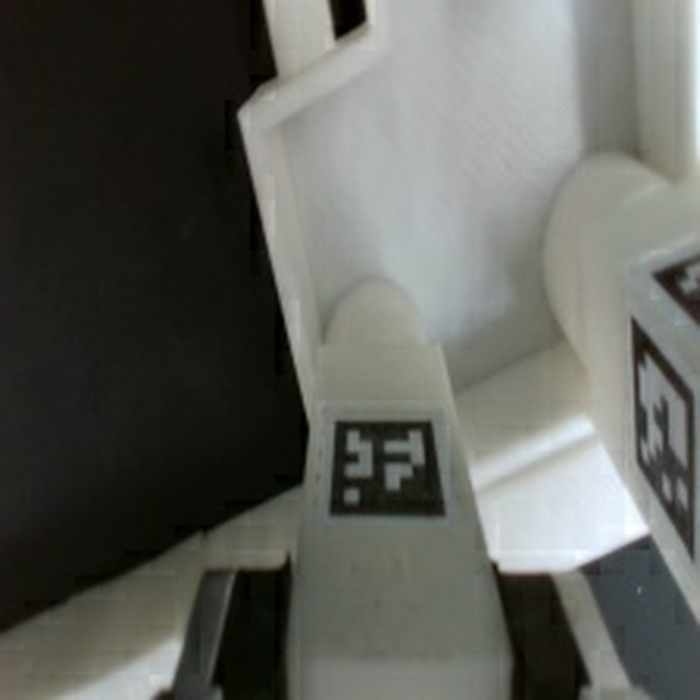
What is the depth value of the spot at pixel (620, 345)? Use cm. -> 10.3
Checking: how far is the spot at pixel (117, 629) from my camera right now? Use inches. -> 6.3
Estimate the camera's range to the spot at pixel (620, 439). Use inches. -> 4.3
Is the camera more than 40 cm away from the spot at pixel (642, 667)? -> Nope.
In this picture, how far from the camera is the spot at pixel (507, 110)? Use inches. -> 5.3
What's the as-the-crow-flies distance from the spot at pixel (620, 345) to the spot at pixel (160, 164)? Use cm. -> 11.8
